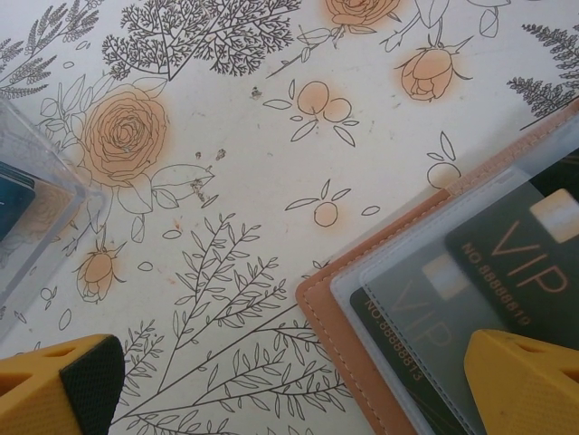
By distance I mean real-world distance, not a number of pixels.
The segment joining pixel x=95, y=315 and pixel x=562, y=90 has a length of 18 centimetres.
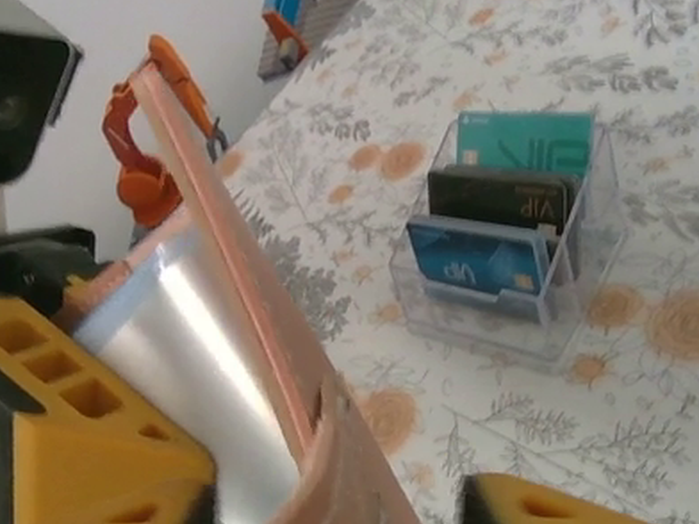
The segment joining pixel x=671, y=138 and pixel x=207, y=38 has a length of 51 centimetres.
